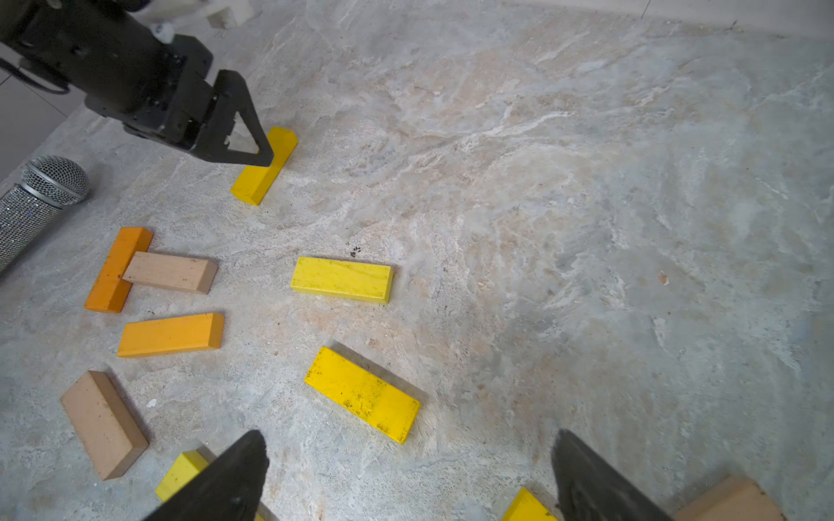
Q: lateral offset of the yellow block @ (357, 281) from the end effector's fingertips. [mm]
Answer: Left 44 mm
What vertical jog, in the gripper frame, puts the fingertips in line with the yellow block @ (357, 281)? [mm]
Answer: Down 33 mm
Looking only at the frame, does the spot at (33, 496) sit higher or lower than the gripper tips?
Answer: Lower
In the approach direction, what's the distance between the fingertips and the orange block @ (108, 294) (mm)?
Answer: Approx. 195 mm
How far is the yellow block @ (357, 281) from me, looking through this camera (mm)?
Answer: Approx. 261 mm
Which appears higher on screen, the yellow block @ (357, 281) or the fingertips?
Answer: The yellow block @ (357, 281)
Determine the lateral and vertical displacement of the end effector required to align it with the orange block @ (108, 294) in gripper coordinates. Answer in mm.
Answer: Left 305 mm, down 61 mm
